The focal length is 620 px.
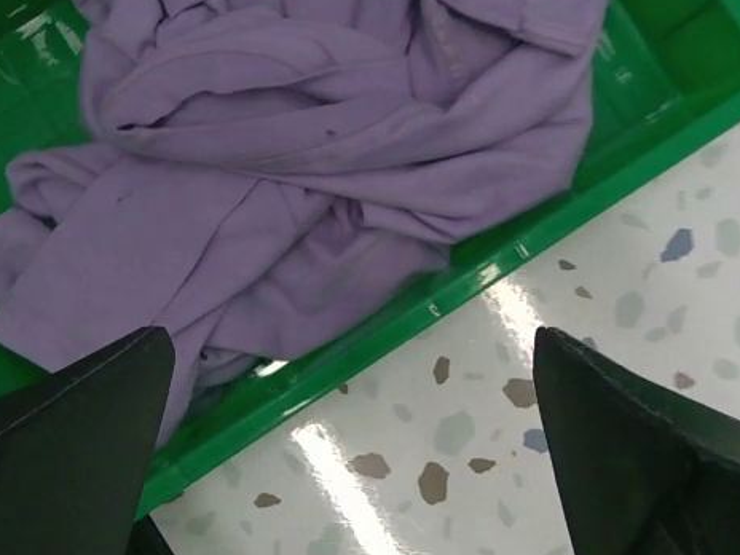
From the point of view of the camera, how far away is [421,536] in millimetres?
321

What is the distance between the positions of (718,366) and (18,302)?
34.0cm

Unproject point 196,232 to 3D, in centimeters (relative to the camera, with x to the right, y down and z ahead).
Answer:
(-7.6, -2.0, 27.4)

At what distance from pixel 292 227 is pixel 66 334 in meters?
0.108

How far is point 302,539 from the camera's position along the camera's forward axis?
0.321 m

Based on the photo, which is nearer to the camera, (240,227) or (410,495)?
(240,227)

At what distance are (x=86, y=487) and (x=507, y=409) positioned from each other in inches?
9.62

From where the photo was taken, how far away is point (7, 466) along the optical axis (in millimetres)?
85

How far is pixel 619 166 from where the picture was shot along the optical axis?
264 millimetres

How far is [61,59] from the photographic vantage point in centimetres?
30.9

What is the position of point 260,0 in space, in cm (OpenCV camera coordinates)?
(-5.4, -13.7, 30.0)

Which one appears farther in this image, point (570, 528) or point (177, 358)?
point (177, 358)

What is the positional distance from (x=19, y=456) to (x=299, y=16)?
0.261 meters

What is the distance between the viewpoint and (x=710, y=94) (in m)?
0.287

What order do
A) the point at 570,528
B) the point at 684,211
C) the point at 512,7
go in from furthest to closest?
the point at 684,211 > the point at 512,7 > the point at 570,528

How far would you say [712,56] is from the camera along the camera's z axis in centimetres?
27.7

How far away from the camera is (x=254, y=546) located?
0.321 meters

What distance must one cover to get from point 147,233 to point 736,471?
0.253 metres

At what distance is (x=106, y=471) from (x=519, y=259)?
0.598ft

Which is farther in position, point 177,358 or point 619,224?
point 619,224

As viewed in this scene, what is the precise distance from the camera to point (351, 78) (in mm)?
274

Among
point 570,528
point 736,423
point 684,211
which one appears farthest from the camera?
point 684,211

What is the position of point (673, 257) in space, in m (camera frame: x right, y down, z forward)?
(0.158, -0.010, 0.318)
